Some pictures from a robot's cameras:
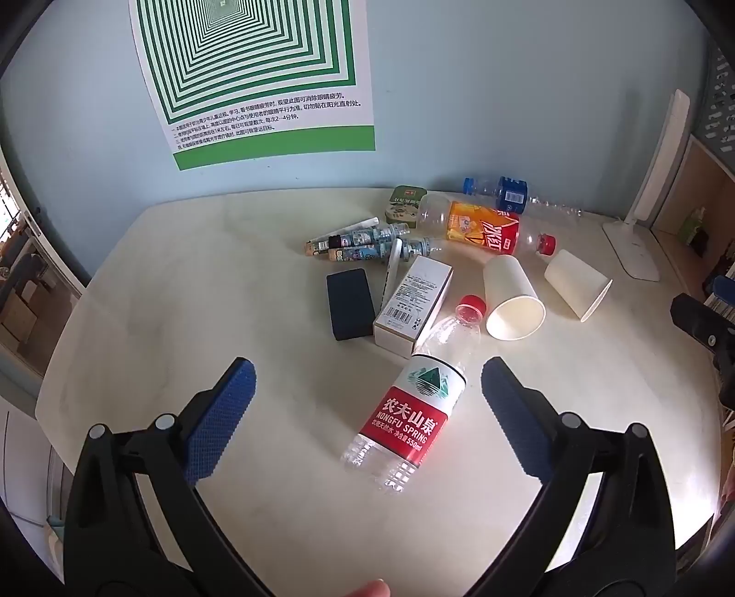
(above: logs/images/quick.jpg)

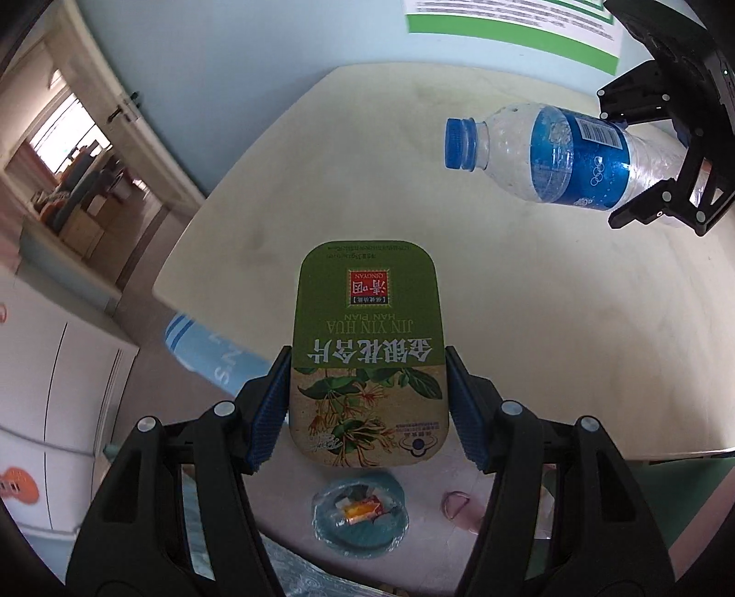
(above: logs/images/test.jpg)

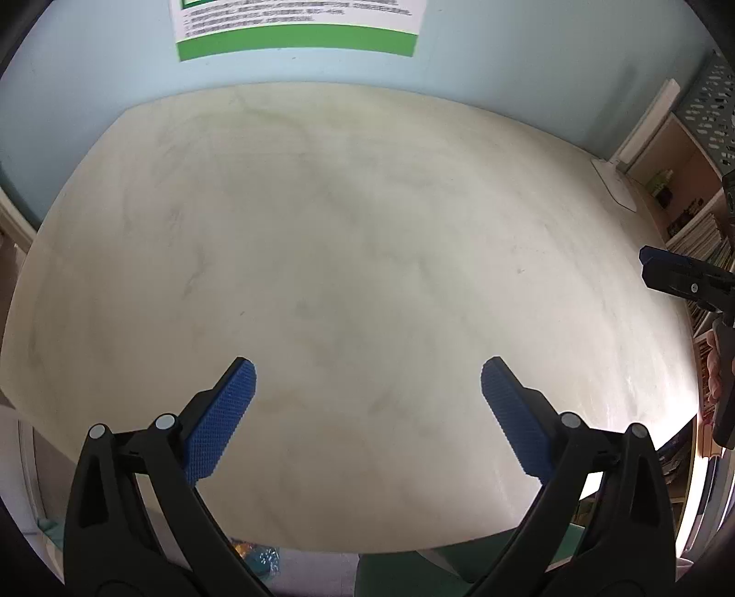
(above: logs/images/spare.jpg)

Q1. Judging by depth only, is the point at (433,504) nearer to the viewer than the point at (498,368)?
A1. no

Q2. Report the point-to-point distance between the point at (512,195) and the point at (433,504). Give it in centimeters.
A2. 39.9 centimeters

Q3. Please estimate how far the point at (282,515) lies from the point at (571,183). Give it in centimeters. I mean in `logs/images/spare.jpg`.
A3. 65.9 centimeters

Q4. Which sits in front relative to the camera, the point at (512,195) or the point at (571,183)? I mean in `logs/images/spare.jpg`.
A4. the point at (512,195)

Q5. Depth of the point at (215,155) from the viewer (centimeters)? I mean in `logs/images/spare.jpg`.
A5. 32.5 centimeters

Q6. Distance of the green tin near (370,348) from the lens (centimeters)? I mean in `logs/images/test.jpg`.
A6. 9.9 centimeters

